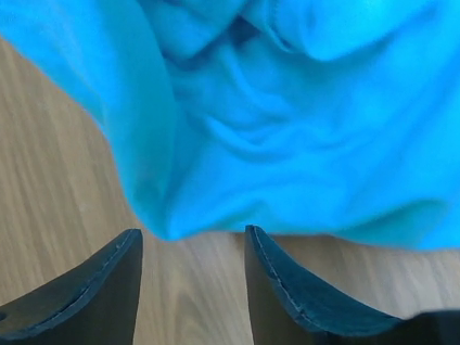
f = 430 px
Input: Test item: indicate whether the cloth at pixel 341,77 is located left or right of the gripper.
Output: It's right for the cloth at pixel 341,77.
Input: What's the remaining forward stroke to the cloth at pixel 341,77? No need to be exact.
Output: Looks like 70 mm.
